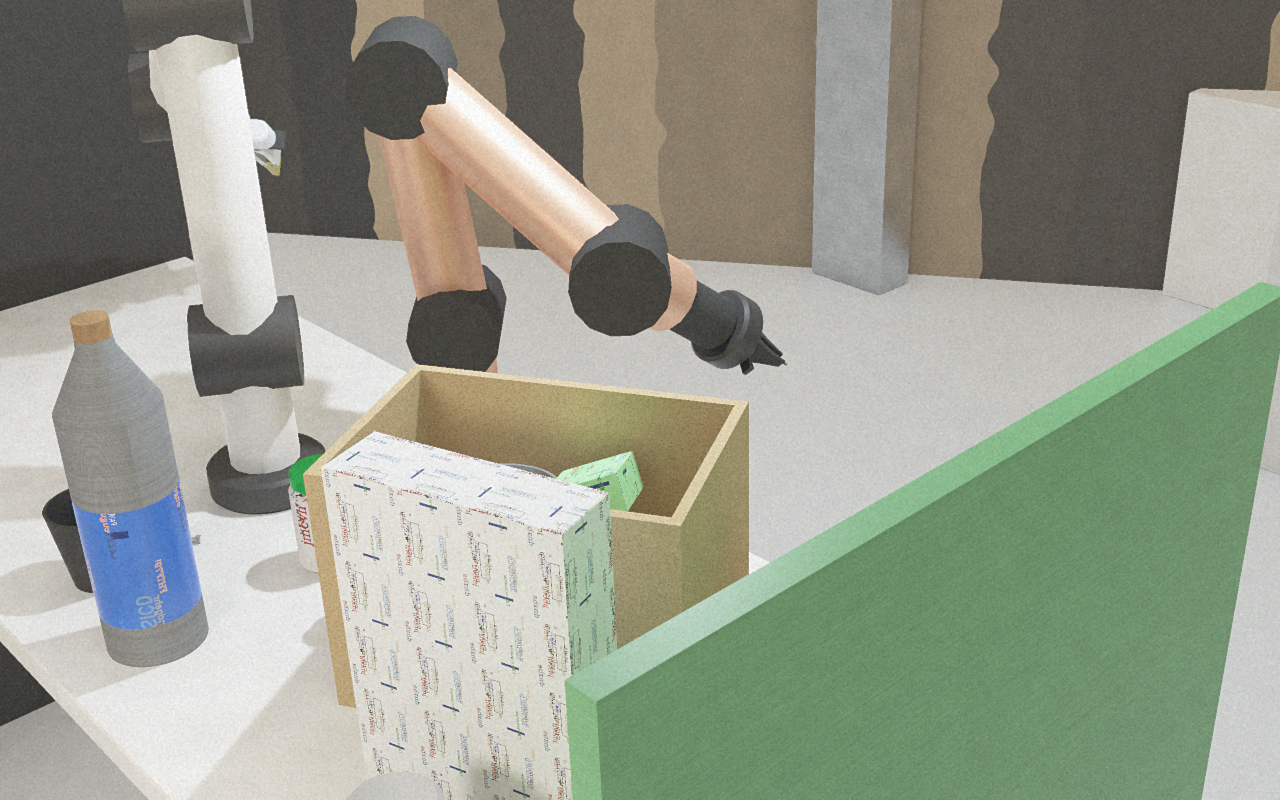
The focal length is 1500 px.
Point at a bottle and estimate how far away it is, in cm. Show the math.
Location: (128, 501)
Endpoints: (71, 498), (178, 477)
Size in the image = √((178 - 71)² + (498 - 477)²) = 109 px
Actual size ≈ 8.5 cm
Depth = focal length · actual size / size in the image = 1500 · 8.5 / 109 = 117.0 cm
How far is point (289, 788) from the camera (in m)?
1.155
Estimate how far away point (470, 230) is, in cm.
150.5
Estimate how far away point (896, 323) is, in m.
3.413
